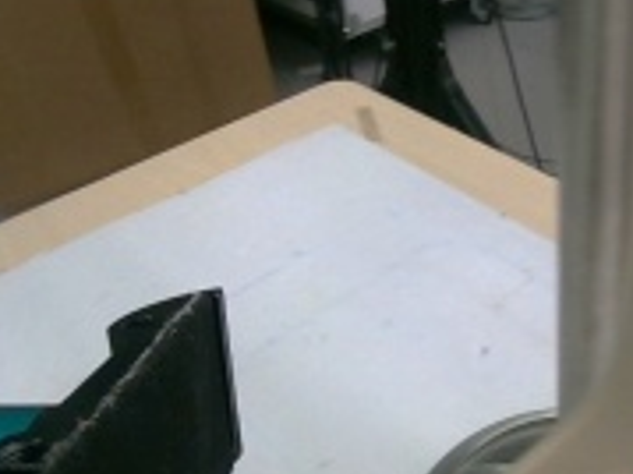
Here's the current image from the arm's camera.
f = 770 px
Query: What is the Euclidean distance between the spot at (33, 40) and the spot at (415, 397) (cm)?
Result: 163.1 cm.
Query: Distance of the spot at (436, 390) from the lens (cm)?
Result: 37.4 cm.
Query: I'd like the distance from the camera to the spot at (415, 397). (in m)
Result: 0.373 m.
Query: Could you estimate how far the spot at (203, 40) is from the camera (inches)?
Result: 76.6 in.
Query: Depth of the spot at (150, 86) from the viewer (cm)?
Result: 193.6 cm.
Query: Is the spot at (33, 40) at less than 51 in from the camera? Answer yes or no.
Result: No.
